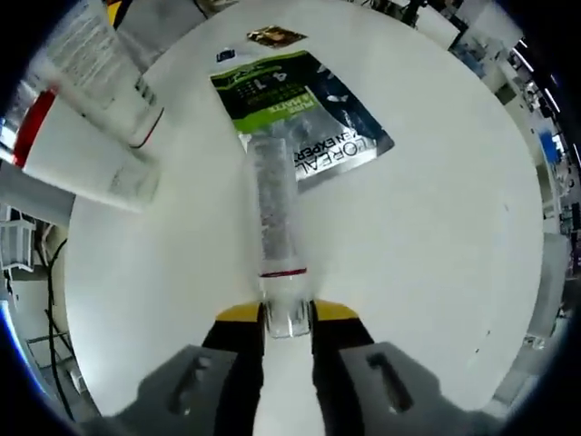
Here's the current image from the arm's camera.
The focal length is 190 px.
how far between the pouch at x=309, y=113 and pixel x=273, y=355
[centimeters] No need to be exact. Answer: 19 centimeters
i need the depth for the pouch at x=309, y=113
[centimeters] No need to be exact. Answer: 14 centimeters
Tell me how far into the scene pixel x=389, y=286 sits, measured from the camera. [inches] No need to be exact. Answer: 5 inches
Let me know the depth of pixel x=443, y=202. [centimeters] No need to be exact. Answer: 14 centimeters
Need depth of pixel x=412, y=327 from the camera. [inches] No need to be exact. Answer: 5 inches
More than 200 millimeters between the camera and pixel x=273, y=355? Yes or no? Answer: no
